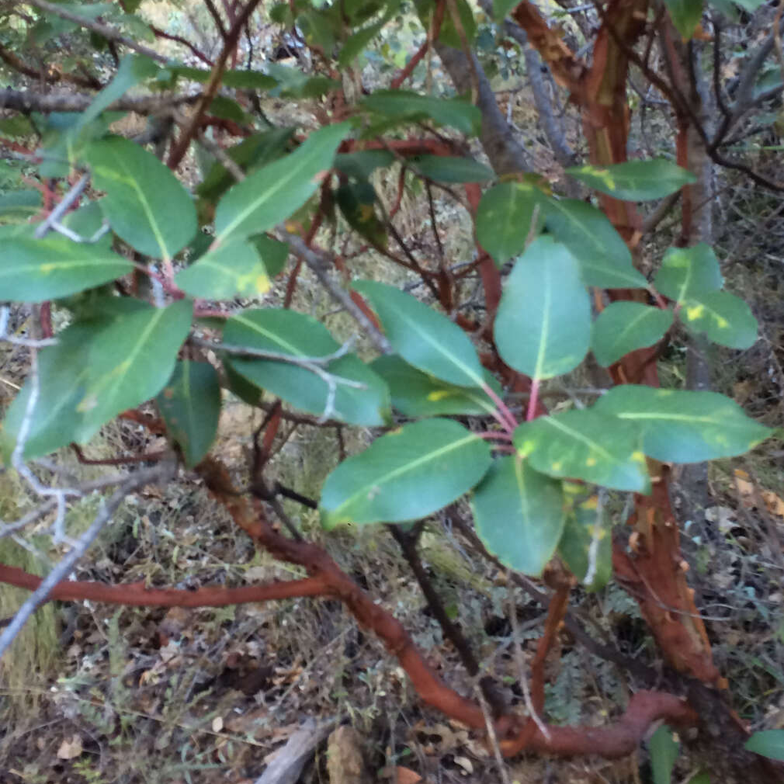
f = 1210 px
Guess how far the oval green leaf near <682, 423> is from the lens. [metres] Roughly 0.606 metres.
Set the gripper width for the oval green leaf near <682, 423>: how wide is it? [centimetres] Just about 3.7 centimetres.
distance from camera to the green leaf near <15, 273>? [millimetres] Somewhere near 553 millimetres.
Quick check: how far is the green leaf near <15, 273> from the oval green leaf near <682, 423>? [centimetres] Approximately 33.0 centimetres.
